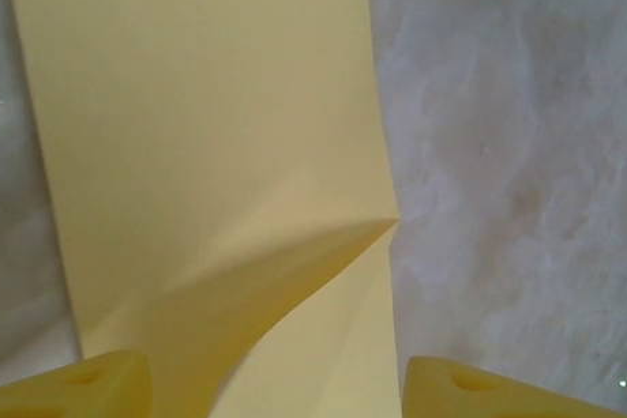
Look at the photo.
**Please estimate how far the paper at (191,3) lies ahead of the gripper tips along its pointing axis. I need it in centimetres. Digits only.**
6

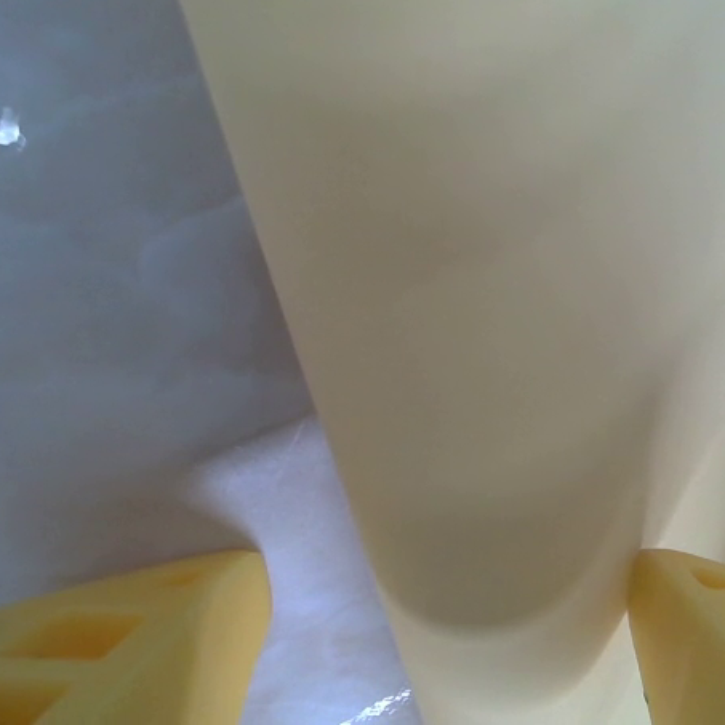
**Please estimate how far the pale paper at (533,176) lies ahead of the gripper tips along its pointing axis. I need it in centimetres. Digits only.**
1

